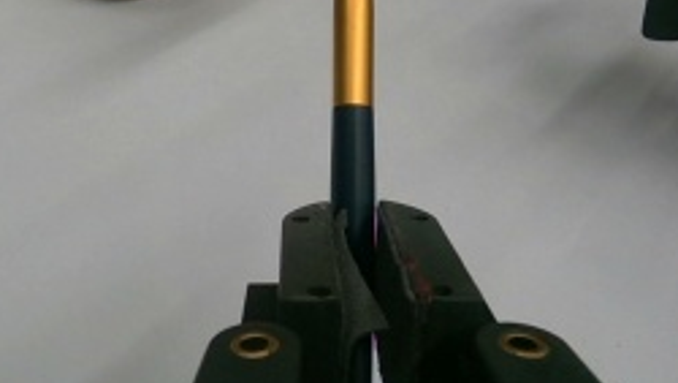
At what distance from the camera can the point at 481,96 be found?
0.298 metres

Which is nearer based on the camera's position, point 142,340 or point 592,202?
point 142,340

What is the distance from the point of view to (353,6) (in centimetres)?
9.9

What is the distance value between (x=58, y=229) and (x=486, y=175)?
0.580ft

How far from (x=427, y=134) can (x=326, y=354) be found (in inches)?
8.32

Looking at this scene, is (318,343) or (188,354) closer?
(318,343)

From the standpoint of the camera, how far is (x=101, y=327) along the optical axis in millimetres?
178

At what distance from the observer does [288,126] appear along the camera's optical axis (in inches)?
9.95

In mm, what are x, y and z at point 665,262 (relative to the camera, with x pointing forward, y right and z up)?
(261, 140, -31)

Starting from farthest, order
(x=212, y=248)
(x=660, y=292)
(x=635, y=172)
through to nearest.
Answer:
1. (x=635, y=172)
2. (x=660, y=292)
3. (x=212, y=248)

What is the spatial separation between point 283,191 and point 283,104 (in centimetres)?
4.8

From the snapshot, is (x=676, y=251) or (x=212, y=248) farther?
(x=676, y=251)

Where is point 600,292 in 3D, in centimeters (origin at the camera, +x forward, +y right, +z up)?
(24.1, 10.4, -4.1)

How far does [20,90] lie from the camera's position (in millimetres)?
227

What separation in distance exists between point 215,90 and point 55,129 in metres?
0.068

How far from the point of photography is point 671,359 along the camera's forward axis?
22.9 cm

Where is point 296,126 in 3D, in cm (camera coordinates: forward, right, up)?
(25.4, -1.8, 2.8)

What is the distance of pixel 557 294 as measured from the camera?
0.234 meters

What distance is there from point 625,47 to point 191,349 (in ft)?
1.011

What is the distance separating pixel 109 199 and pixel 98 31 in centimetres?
9.3

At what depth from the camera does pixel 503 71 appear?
315mm

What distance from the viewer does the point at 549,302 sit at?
0.231 metres

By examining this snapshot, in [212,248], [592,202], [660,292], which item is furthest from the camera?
[592,202]
